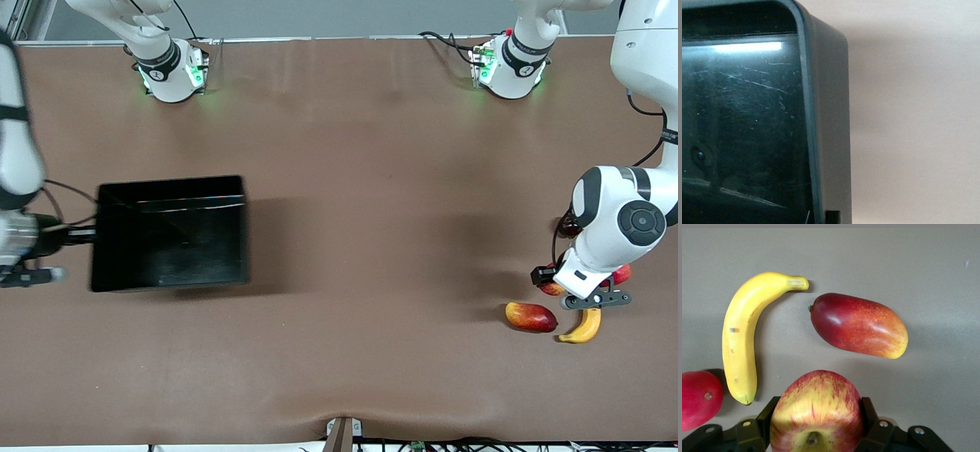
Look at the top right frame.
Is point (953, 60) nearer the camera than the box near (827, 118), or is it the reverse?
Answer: The box near (827, 118) is nearer.
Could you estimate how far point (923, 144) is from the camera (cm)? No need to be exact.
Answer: I'd estimate 35 centimetres.
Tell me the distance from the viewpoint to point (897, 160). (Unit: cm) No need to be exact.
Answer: Estimated at 37 centimetres.
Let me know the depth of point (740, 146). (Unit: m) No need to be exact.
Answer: 0.24 metres.
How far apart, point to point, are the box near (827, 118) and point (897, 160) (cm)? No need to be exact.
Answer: I get 26 centimetres.
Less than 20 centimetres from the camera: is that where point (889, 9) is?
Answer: No
